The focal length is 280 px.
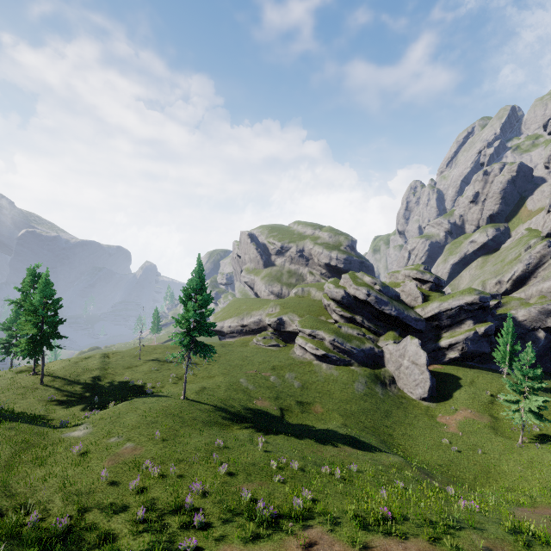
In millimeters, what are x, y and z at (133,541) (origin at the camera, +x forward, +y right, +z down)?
(13102, -6776, 12631)

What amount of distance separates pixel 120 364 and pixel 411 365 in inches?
1722

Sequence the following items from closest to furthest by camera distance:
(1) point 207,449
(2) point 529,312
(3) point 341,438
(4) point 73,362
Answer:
(1) point 207,449 < (3) point 341,438 < (4) point 73,362 < (2) point 529,312

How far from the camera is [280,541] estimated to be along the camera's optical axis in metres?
12.9

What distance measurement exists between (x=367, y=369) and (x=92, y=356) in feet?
142

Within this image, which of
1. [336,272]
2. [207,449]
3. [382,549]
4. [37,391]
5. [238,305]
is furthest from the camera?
[336,272]

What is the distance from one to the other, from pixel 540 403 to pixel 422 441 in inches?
488

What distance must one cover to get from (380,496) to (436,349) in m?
37.5

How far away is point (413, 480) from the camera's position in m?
21.8

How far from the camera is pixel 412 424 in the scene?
34.8m

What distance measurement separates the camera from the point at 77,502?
14695mm

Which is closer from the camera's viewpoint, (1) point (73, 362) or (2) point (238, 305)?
(1) point (73, 362)

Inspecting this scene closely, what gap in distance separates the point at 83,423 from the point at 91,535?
11777 millimetres

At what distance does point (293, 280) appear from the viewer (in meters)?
76.9

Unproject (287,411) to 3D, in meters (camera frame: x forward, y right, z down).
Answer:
(32.97, 1.49, 16.23)

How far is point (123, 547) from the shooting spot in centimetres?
1283

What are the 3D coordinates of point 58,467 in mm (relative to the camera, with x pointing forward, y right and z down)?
(16219, -12798, 11328)

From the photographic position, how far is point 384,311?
48844mm

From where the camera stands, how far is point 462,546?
40.8 ft

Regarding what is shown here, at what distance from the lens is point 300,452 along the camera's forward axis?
920 inches

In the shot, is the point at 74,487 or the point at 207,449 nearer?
the point at 74,487

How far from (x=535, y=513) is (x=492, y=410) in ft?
72.0

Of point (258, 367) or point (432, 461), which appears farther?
point (258, 367)
